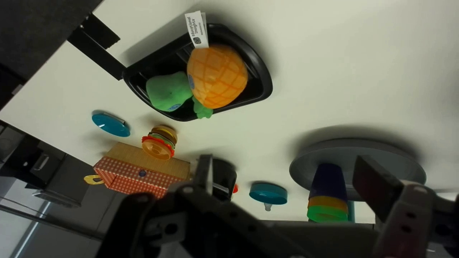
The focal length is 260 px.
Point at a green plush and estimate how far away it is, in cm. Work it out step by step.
Position in the image: (169, 92)
Edges: (177, 108), (184, 73)
Span in pixels = √((184 − 177)² + (108 − 73)²) = 36 px
Actual span ≈ 6.0 cm
Depth = focal length × actual span / span in pixels = 260 × 6.0 / 36 = 43.3 cm
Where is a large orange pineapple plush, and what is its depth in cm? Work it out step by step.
Position in the image: (216, 68)
Edges: (211, 45), (224, 105)
Span in pixels = √((224 − 211)² + (105 − 45)²) = 61 px
Actual span ≈ 8.1 cm
Depth = focal length × actual span / span in pixels = 260 × 8.1 / 61 = 34.5 cm
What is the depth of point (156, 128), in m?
0.592
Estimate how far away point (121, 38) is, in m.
0.410
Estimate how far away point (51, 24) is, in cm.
151.1
